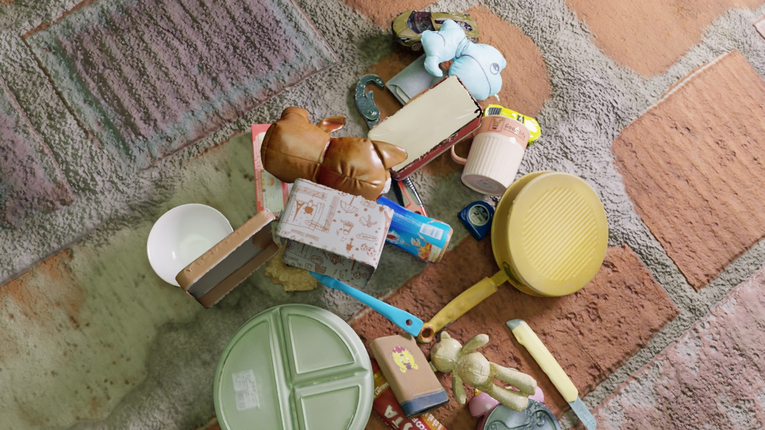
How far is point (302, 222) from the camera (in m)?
0.64
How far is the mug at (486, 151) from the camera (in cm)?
87.6
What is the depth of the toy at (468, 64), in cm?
89.8
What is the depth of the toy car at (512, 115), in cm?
92.0
